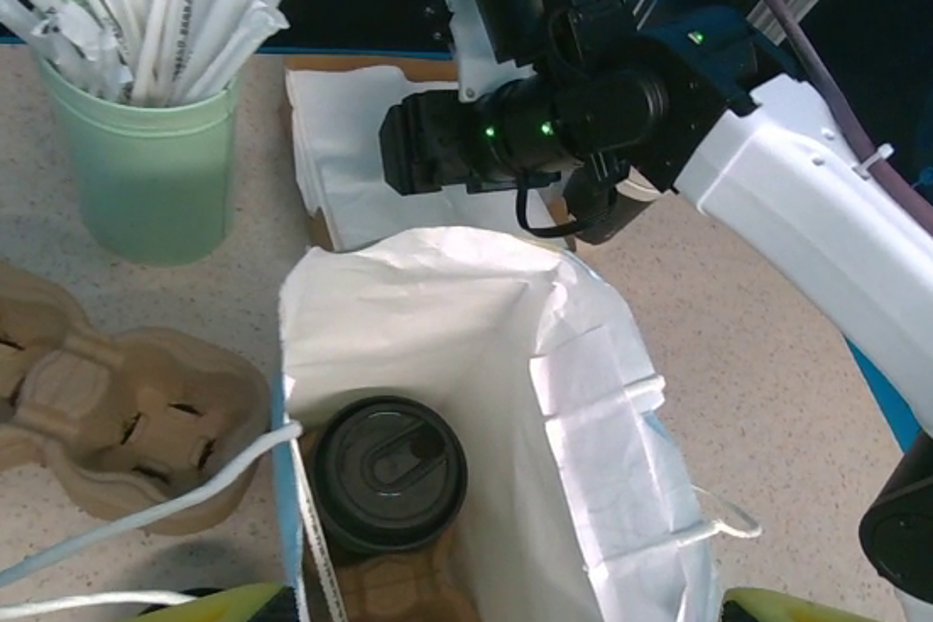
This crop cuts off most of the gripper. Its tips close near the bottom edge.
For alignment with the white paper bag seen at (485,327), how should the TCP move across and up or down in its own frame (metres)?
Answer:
Go 0.011 metres left and 0.066 metres down.
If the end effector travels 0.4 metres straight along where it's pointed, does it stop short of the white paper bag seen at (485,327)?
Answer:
Nope
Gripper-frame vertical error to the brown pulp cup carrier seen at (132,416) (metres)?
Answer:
It's 0.128 metres down.
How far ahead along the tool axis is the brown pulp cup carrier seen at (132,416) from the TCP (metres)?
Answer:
Looks like 0.270 metres.
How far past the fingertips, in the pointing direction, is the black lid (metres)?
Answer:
Around 0.226 metres to go.
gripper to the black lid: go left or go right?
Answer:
Left, as far as I can tell.
